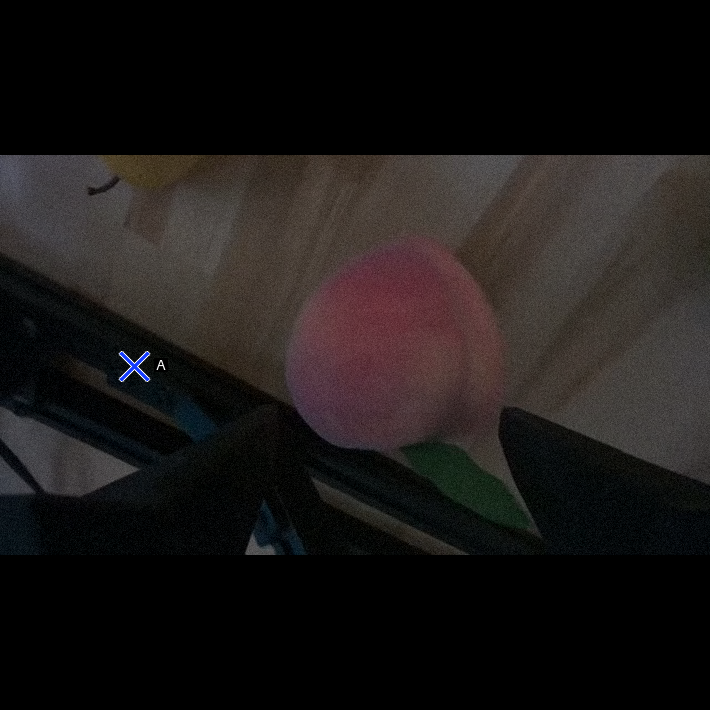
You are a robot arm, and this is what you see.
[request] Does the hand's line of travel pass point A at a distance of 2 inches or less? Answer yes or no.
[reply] no
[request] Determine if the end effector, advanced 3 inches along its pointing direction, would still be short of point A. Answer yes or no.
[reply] no
